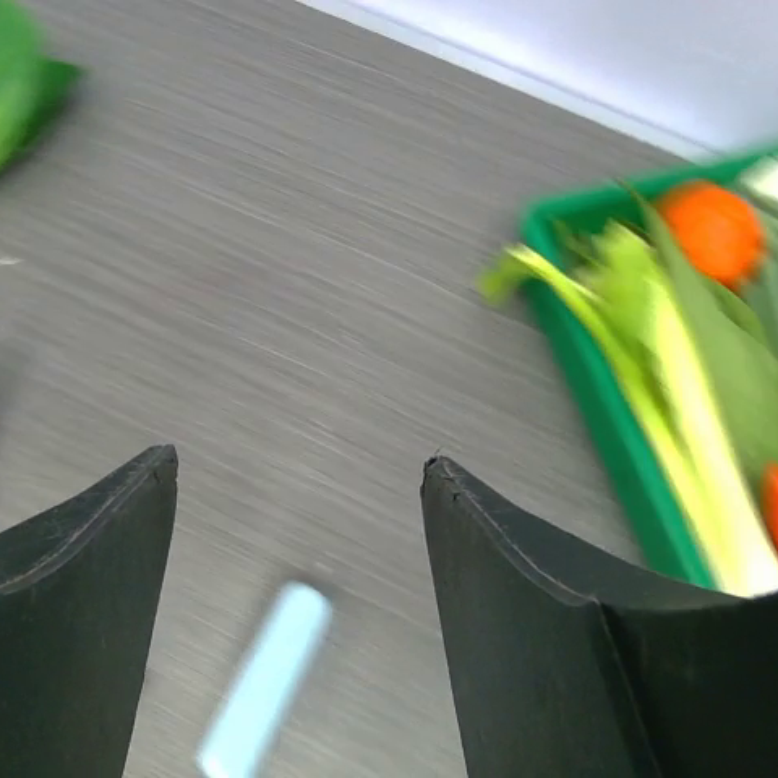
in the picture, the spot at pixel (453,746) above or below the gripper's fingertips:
below
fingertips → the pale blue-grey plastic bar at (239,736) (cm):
22
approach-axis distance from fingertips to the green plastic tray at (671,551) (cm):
7
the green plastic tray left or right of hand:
right
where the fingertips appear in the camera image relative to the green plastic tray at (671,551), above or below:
above
